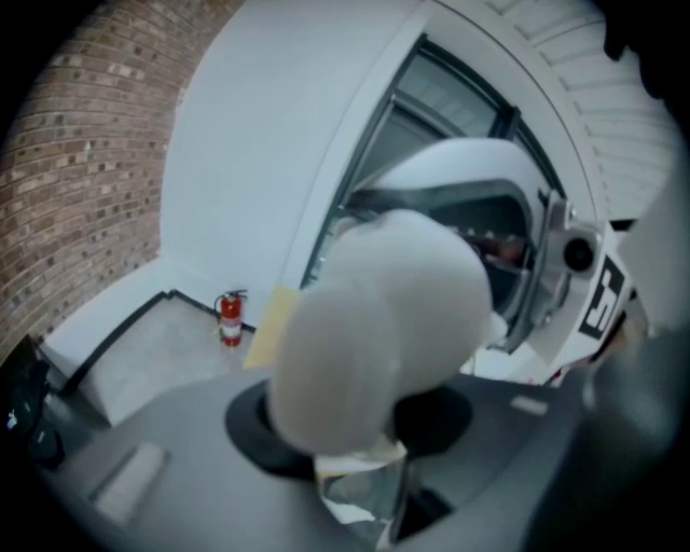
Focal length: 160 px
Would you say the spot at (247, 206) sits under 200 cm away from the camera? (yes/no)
Yes

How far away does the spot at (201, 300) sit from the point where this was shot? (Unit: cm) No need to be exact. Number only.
103

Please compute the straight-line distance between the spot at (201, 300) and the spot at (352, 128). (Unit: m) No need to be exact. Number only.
1.52

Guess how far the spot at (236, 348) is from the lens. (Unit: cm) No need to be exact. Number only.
101

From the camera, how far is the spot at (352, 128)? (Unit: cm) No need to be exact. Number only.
59

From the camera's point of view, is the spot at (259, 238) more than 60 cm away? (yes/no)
Yes

